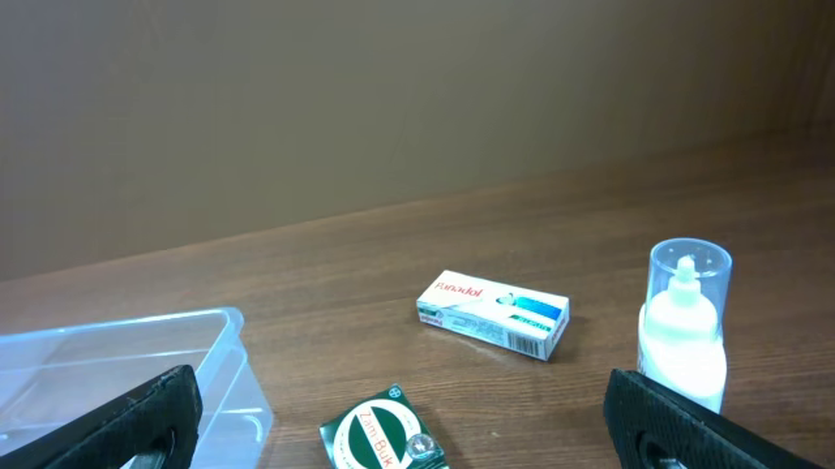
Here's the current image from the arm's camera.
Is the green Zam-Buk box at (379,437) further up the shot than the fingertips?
No.

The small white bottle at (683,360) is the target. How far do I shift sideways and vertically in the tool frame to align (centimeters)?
Shift 11.6 centimeters right and 5.5 centimeters down.

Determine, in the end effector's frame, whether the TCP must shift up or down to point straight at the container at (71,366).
It's down.

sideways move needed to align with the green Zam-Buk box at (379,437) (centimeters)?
That's 2.2 centimeters left.

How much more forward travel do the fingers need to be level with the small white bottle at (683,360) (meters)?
Roughly 0.072 meters.

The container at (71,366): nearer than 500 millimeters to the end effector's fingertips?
Yes.

